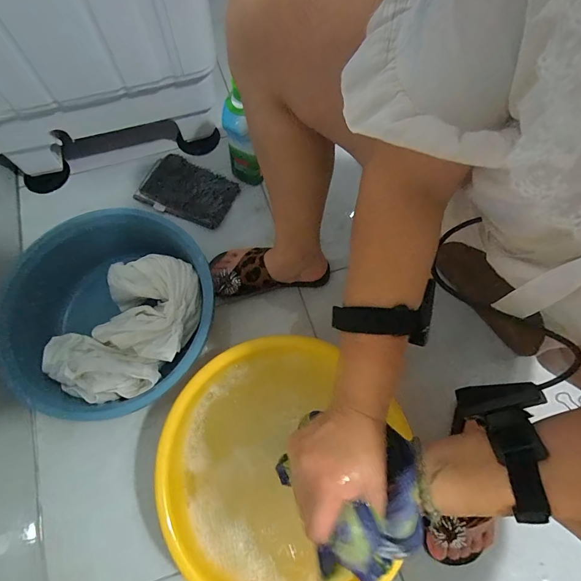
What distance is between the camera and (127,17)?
49.4 centimetres

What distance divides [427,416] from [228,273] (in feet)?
1.478

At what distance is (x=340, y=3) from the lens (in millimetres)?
311

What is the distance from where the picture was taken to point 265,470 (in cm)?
51.7

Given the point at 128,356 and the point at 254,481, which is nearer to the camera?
the point at 254,481

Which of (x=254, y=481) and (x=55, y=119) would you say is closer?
(x=254, y=481)

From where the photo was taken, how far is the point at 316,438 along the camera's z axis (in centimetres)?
31.4

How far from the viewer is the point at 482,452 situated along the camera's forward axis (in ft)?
1.004

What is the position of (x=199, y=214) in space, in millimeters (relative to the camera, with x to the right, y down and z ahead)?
(-200, -165, 732)

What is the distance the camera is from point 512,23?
0.634 ft

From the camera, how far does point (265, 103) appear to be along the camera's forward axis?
14.00 inches

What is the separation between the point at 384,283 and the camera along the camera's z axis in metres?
0.299

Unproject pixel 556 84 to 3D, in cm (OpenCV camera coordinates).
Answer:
(11.6, -9.1, 15.5)

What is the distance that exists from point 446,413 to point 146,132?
0.835 m

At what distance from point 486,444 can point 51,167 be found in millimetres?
918

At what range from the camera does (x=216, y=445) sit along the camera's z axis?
51.9cm

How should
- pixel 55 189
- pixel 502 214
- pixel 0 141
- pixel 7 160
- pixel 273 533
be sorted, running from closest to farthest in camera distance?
pixel 502 214 → pixel 273 533 → pixel 0 141 → pixel 7 160 → pixel 55 189

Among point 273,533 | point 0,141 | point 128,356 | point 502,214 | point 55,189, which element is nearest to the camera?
point 502,214

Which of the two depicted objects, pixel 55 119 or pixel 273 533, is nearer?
pixel 273 533

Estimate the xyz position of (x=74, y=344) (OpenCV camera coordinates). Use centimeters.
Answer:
(-35.7, 8.8, 54.7)

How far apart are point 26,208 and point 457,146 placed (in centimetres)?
87.0

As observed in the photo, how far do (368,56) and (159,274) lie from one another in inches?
17.87

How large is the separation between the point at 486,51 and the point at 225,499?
0.569 m
